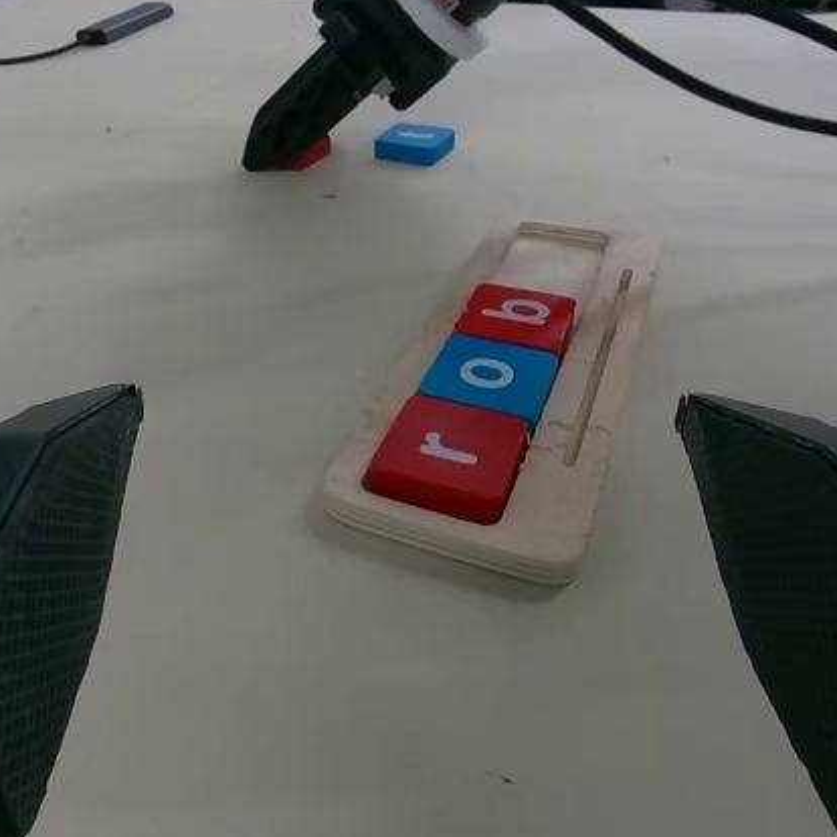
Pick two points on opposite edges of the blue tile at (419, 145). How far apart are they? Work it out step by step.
Actual size ≈ 4.2 cm
Opposite edges: (375, 145), (453, 145)
Apparent size = 453 - 375 = 78 px
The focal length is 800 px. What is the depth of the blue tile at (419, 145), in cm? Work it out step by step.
Depth = focal length × actual size / apparent size = 800 × 4.2 / 78 = 43.1 cm
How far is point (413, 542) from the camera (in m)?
0.199
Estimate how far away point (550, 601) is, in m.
0.184
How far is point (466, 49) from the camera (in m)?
0.322
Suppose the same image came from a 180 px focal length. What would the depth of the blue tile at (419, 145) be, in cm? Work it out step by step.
Depth = focal length × actual size / apparent size = 180 × 4.2 / 78 = 9.7 cm
